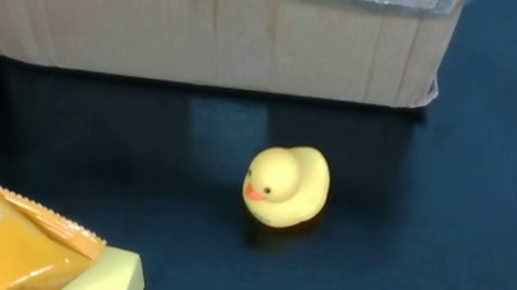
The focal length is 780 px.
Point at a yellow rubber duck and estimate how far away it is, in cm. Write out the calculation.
Position in the image: (288, 179)
Edge pixels: (243, 187), (329, 187)
Apparent size = 329 - 243 = 86 px
Real size ≈ 4.9 cm
Distance from the camera = focal length * real size / apparent size = 780 * 4.9 / 86 = 44.4 cm
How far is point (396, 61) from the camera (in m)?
0.455
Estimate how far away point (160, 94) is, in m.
0.497
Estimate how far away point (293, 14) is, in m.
0.435
